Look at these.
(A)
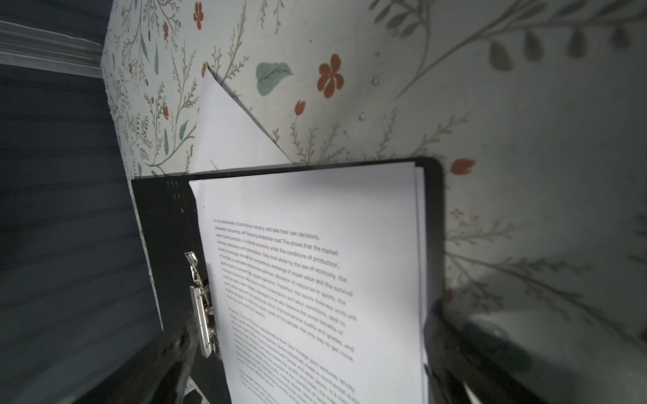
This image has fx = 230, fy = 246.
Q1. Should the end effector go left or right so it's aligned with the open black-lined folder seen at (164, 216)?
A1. Left.

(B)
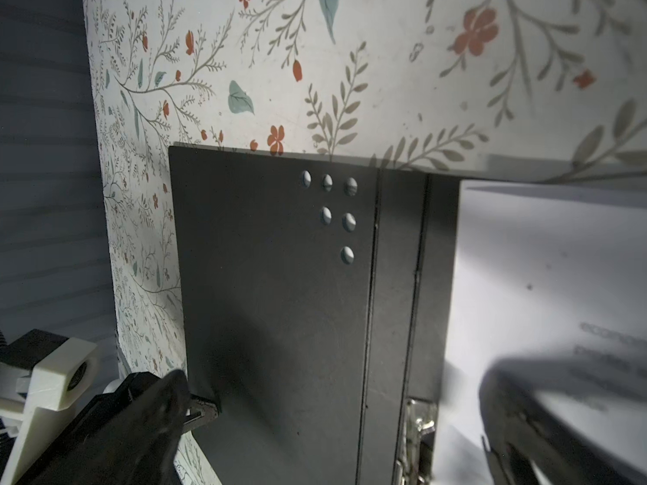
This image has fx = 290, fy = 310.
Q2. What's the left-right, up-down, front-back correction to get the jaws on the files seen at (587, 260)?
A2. Right 2.7 inches, then up 1.7 inches, then forward 0.2 inches.

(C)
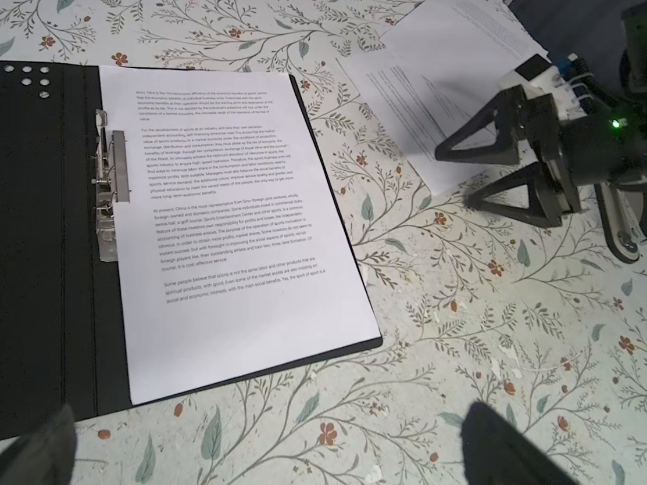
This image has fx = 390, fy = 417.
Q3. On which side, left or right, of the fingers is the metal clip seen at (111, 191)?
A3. Left.

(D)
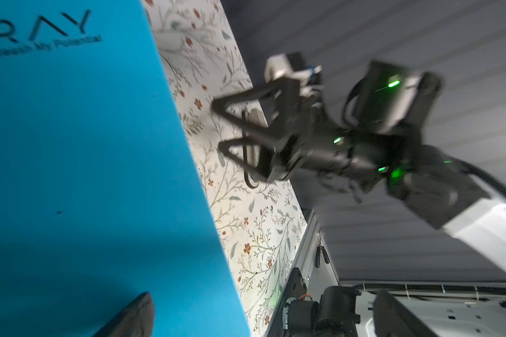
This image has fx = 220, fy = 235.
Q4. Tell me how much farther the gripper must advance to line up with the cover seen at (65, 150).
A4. 1.0 inches.

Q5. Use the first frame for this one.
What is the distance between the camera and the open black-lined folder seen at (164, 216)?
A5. 12.3 inches.

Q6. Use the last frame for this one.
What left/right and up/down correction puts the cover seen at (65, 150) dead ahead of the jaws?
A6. Left 3.1 inches, then up 2.2 inches.

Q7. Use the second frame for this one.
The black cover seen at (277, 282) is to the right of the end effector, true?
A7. No.

